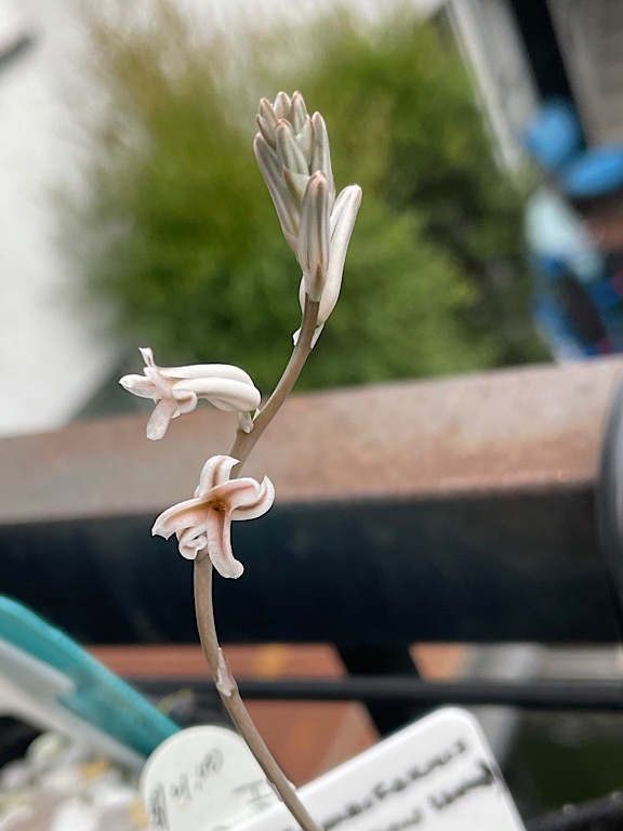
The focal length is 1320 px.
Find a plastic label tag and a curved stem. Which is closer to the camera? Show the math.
Plastic label tag: at (203, 781), depth ≈ 20.1 cm
Curved stem: at (279, 390), depth ≈ 13.9 cm
Comparison: 13.9 < 20.1
Answer: curved stem
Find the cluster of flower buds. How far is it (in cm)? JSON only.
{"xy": [305, 196], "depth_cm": 14.2}
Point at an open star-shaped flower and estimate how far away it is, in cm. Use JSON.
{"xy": [191, 388], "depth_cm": 13.8}
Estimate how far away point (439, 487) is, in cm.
28.9
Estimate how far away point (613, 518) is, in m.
0.233
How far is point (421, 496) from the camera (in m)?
0.290
